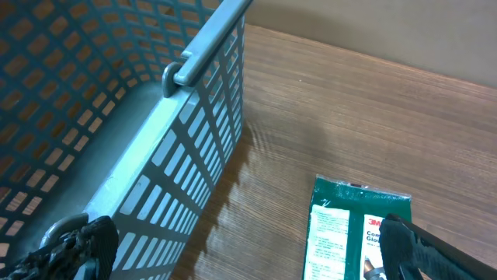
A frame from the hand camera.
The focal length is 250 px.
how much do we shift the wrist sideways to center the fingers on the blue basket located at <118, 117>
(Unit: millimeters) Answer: Left 237 millimeters.
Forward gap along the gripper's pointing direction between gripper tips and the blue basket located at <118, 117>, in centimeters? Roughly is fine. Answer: Roughly 35 centimeters.
